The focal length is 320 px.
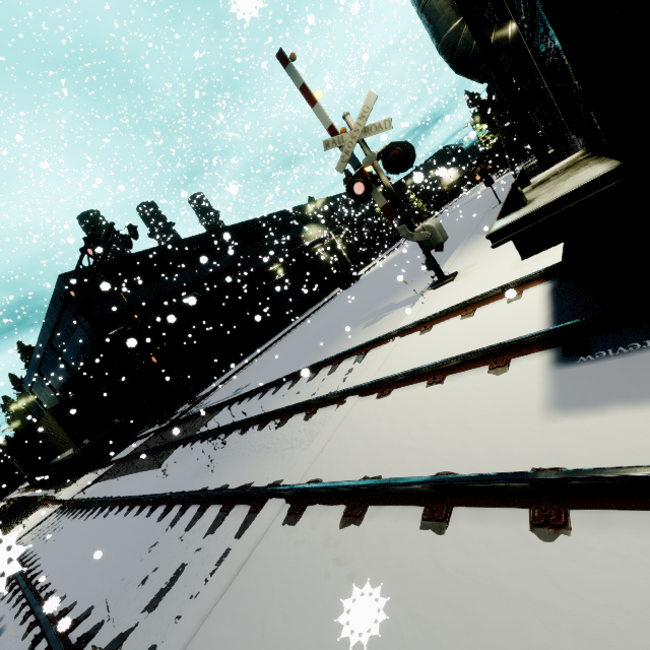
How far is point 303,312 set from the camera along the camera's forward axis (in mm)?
34312

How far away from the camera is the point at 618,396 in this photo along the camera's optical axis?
2.41m

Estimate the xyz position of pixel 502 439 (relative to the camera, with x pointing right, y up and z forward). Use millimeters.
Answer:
(1471, -948, 2697)

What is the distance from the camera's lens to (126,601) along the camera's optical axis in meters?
4.02

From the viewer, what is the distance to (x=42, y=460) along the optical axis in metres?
26.8

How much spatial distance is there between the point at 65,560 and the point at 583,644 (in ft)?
31.4

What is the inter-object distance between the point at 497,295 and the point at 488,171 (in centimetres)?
1560

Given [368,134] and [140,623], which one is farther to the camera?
[368,134]

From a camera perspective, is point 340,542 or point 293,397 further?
point 293,397

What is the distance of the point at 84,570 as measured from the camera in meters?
5.83

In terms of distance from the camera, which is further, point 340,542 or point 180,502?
point 180,502

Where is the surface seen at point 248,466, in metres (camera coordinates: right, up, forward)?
(-1.34, -2.48, 5.69)

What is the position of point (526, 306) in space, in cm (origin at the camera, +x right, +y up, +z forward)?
(289, 27, 466)

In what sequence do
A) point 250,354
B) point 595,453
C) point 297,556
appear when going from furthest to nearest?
1. point 250,354
2. point 297,556
3. point 595,453

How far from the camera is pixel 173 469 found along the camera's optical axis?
9.00m

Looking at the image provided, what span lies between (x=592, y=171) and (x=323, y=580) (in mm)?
3900

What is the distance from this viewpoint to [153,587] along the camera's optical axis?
3955 mm

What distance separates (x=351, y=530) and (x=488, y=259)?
779 cm

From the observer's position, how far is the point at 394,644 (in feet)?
5.96

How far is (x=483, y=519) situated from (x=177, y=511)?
5.45 m

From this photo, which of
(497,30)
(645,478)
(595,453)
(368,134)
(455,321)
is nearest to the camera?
(645,478)

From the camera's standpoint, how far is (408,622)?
1.88 m

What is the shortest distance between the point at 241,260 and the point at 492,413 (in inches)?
1187
